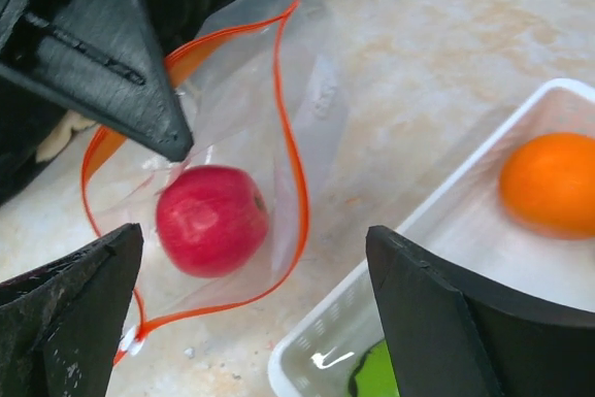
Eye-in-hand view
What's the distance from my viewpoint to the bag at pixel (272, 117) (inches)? 16.2 inches.
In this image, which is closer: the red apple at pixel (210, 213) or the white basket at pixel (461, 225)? The red apple.
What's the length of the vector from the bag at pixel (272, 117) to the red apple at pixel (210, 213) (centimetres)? 17.9 centimetres.
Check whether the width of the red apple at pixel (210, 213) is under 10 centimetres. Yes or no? Yes.
